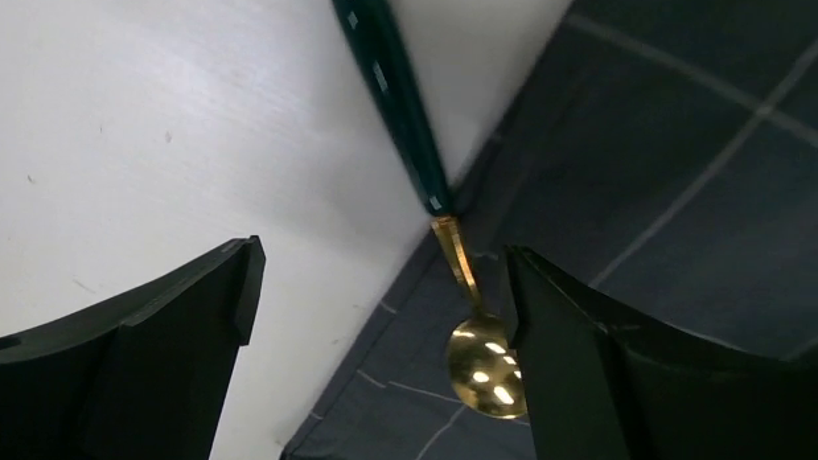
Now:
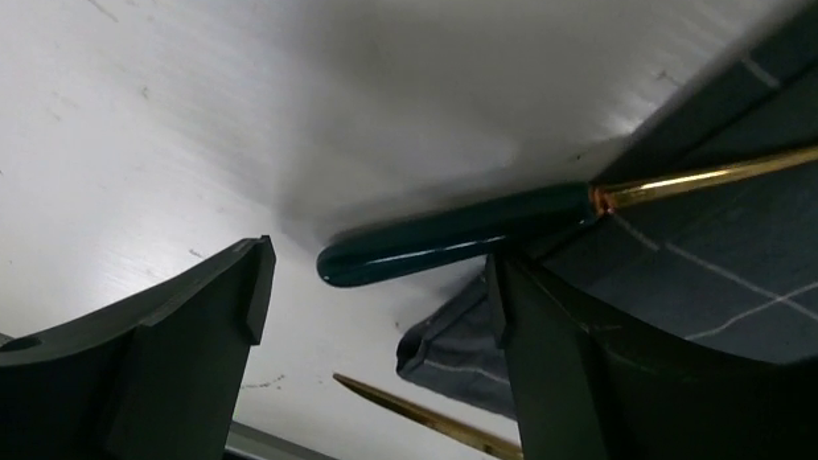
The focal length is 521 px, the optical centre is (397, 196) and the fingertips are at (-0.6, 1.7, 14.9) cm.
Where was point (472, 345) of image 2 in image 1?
[321, 453]
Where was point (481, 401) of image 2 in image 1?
out of view
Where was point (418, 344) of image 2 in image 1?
[286, 455]
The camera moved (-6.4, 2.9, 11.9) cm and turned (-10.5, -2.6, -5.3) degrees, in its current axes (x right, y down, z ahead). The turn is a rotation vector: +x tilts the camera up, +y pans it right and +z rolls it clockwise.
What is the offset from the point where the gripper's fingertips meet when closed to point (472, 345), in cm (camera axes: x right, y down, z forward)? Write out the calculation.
In image 1: (321, 453)
Lens distortion: small
Without the rotation = (321, 453) rotated by (10.5, 2.6, 5.3) degrees = (332, 336)
Shift in x = 332 - 472 = -140 px
Pixels from centre = 332 - 397 = -65 px
Depth = (focal length * move right - pixels from centre * move ahead) / shift = (521 * (-6.4) - (-65) * 11.9) / (-140) = (-3334.4 - (-773.5)) / (-140) = -2560.9 / (-140) = 18.3 cm
Right of the camera = (x - centre x) * depth / focal length = (472 - 397) * 18.3 / 521 = 2.6 cm
Down from the camera = (y - centre y) * depth / focal length = (345 - 196) * 18.3 / 521 = 5.2 cm
Offset = (right, down, depth) - fingertips = (2.6, 5.2, 18.3) - (-0.6, 1.7, 14.9) = (3.2, 3.5, 3.4) cm
Would the fingertips close on that exact spot? no
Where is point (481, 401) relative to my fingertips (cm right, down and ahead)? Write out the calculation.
In image 1: out of view, so can't triangulate
Depth by eye: about 19.6 cm
Right of the camera = (x - centre x) * depth / focal length = (481 - 397) * 19.6 / 521 = 3.2 cm
Down from the camera = (y - centre y) * depth / focal length = (401 - 196) * 19.6 / 521 = 7.7 cm
Offset = (right, down, depth) - fingertips = (3.2, 7.7, 19.6) - (-0.6, 1.7, 14.9) = (3.8, 6.0, 4.7) cm
Would the fingertips close on that exact spot? no
